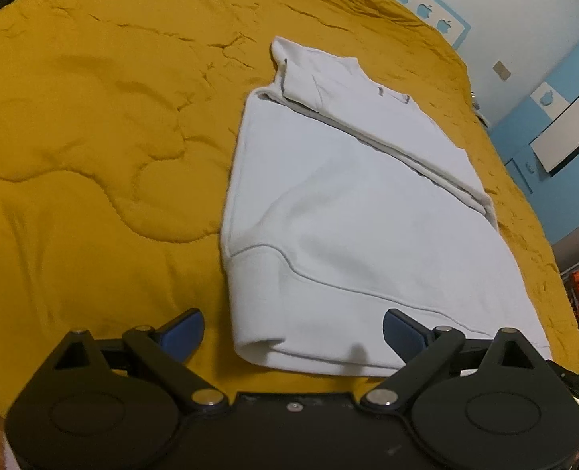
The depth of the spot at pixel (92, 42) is 0.25 m.
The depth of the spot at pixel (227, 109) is 0.29 m.
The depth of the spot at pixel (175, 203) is 0.18 m.
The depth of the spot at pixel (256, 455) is 0.04 m.
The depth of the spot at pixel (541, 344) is 0.29 m.
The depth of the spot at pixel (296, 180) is 0.26 m.
